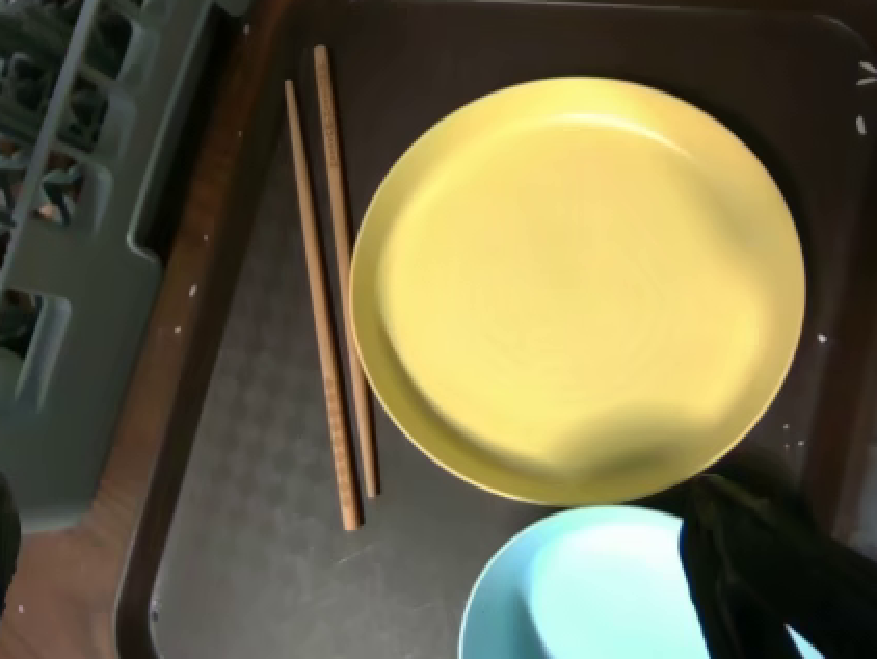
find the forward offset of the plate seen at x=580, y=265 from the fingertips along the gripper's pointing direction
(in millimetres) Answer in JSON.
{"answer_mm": 210}
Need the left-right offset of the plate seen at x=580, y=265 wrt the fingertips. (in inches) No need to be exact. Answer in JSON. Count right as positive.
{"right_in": 4}
